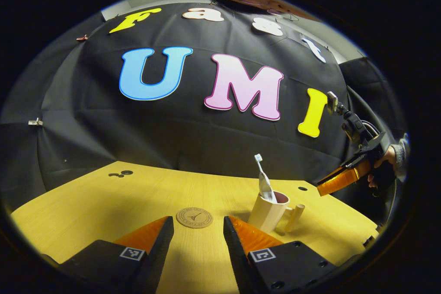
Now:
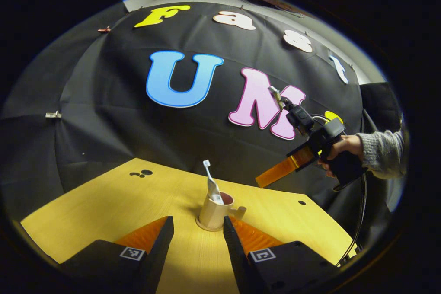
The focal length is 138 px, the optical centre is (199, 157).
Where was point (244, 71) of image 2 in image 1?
[215, 56]
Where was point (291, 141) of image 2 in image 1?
[277, 122]
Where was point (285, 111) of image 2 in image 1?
[264, 91]
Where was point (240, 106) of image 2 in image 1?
[215, 90]
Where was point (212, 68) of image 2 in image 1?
[182, 57]
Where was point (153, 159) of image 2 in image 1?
[135, 161]
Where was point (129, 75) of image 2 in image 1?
[103, 76]
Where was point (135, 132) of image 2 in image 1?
[113, 133]
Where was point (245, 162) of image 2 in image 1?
[231, 150]
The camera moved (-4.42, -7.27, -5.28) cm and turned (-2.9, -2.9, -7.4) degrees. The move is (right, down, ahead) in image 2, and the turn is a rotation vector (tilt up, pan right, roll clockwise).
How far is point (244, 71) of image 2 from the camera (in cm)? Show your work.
Same point in image 1: (215, 56)
Lens distortion: too large to triangulate
Depth by eye ≈ 47.6 cm
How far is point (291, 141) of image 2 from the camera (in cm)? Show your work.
Same point in image 1: (277, 122)
Lens distortion: too large to triangulate
Depth by eye ≈ 59.2 cm
